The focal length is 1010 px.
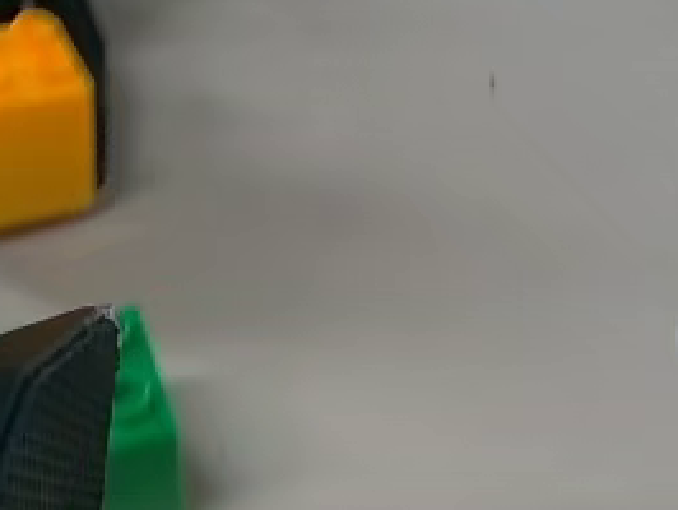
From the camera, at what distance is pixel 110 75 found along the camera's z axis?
291 millimetres

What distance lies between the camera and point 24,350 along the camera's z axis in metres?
0.083

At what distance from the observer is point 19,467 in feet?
0.231

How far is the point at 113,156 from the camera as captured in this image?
26.9 centimetres

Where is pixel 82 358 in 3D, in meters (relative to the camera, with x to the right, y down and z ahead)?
(-0.023, 0.009, 0.089)

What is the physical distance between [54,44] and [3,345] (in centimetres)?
16.4

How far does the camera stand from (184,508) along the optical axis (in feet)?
0.646

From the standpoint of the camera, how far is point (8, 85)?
0.223 m

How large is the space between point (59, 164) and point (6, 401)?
173 millimetres

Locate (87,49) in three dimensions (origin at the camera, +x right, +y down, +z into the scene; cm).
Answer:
(-6.7, -5.5, 26.5)

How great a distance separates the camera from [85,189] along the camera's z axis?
246 millimetres

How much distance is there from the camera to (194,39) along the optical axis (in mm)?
305
